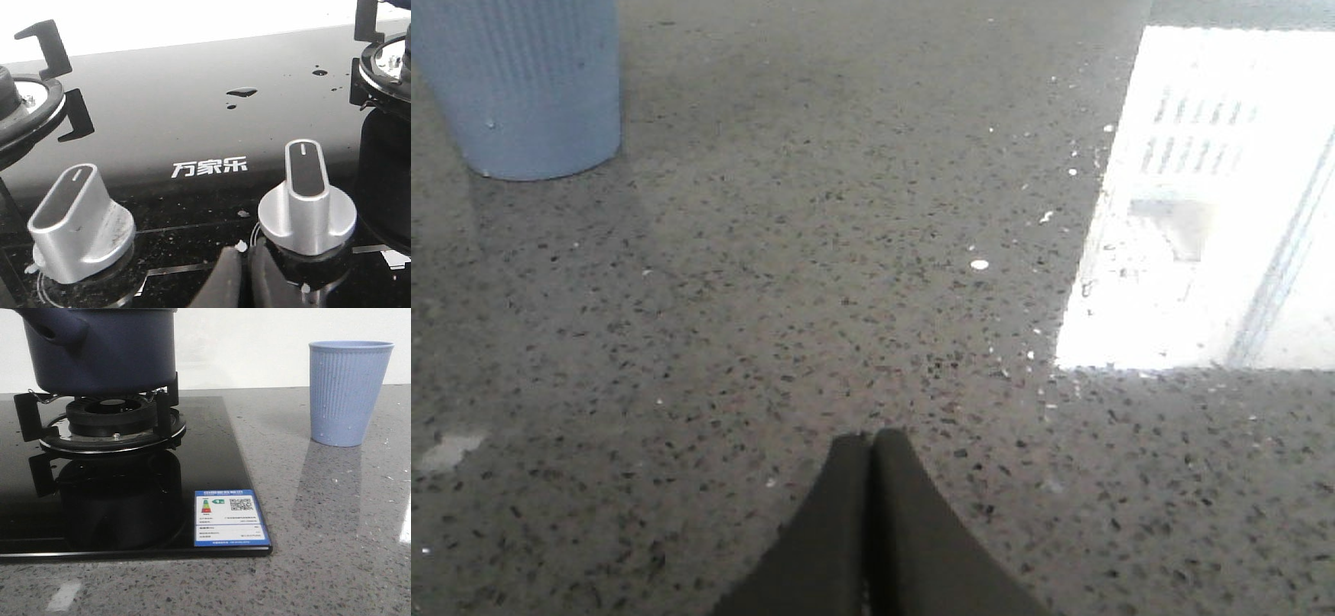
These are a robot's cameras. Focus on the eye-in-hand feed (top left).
- Figure out the distance from the fingertips to the silver knob at (x=306, y=204). Round it.
- 4 centimeters
